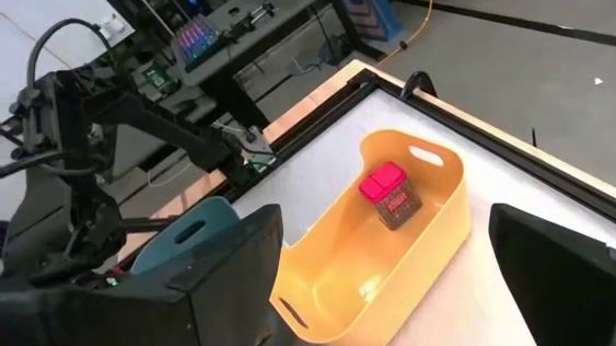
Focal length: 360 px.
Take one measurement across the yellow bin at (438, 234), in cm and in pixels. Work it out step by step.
Physical size ≈ 18.4 cm
Edges: (326, 208), (434, 283)
Size in pixels = √((434 − 326)² + (283 − 208)²) = 131 px
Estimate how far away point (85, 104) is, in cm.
42.0
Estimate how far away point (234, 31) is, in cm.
109.2
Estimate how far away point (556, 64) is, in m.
1.803
